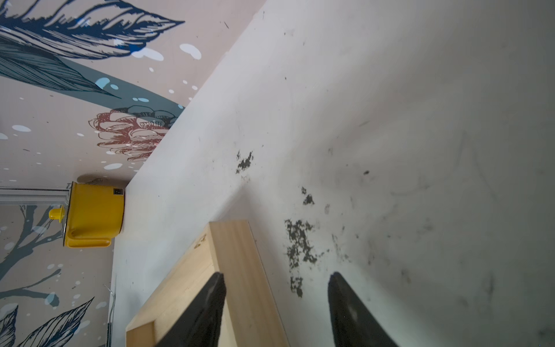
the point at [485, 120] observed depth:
7.9 cm
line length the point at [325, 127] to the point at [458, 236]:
8.4 cm
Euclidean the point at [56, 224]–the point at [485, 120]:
101.5 cm
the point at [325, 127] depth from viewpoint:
13.1 cm
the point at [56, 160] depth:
49.4 cm
